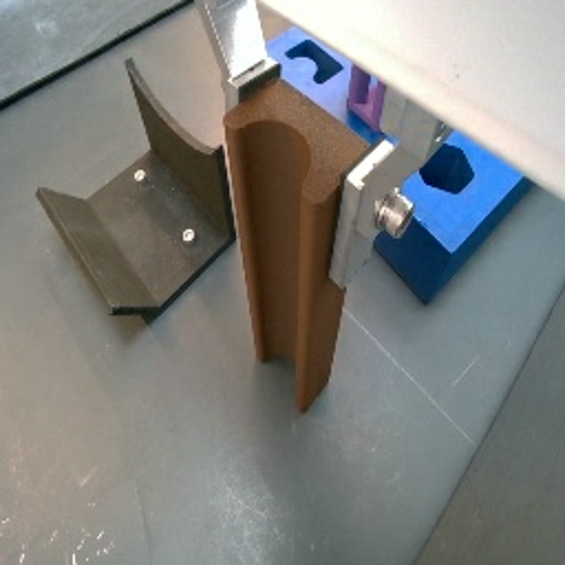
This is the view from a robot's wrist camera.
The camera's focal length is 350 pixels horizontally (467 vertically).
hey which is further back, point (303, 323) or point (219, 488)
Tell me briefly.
Point (219, 488) is deeper.
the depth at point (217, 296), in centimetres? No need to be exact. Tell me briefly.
It's 27 centimeters away.
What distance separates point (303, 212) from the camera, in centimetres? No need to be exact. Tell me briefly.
Depth: 11 centimeters.
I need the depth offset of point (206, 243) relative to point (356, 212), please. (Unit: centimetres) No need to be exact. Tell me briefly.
It's 18 centimeters deeper.
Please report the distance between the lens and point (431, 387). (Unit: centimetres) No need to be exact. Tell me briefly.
Point (431, 387) sits about 24 centimeters away.
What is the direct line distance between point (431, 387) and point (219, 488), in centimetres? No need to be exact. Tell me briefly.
They're about 15 centimeters apart.
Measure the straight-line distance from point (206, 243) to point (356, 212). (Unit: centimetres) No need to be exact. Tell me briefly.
That's roughly 19 centimeters.
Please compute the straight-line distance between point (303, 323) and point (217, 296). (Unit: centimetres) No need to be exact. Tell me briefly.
Looks like 13 centimeters.
